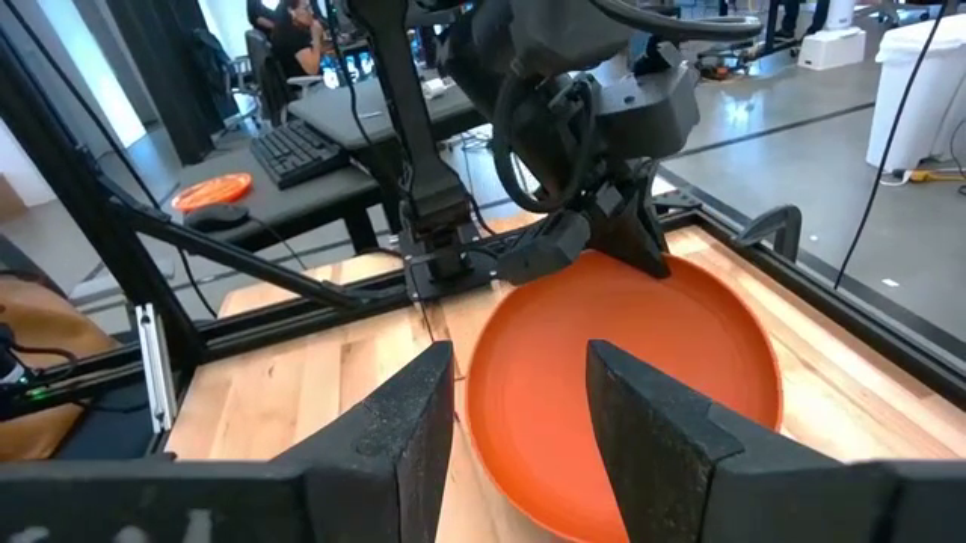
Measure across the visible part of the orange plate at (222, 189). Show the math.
Real size ≈ 15.6 cm
Opposite edges: (173, 201), (251, 183)
Apparent size = √((251 - 173)² + (201 - 183)²) = 80 px
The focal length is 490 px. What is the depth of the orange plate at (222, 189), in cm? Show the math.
Distance from the camera = focal length × real size / apparent size = 490 × 15.6 / 80 = 95.5 cm
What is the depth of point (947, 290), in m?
1.681
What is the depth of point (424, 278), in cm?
67.6
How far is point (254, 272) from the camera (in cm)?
59.5
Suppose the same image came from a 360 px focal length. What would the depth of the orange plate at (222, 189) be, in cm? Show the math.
Distance from the camera = focal length × real size / apparent size = 360 × 15.6 / 80 = 70.2 cm
